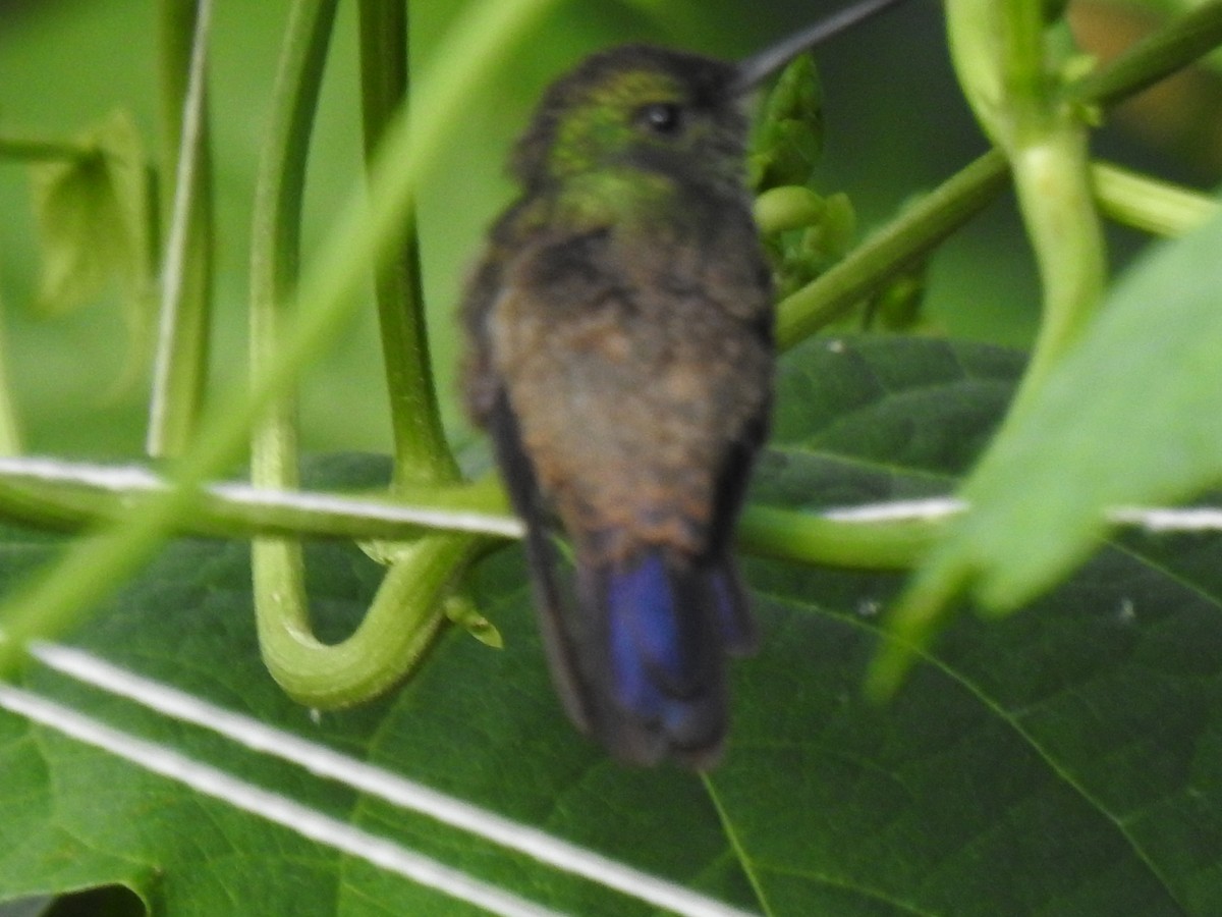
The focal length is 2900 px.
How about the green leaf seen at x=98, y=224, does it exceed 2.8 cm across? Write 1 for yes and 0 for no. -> 0
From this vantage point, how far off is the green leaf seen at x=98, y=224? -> The camera is 32.7 cm from the green leaf seen at x=98, y=224.
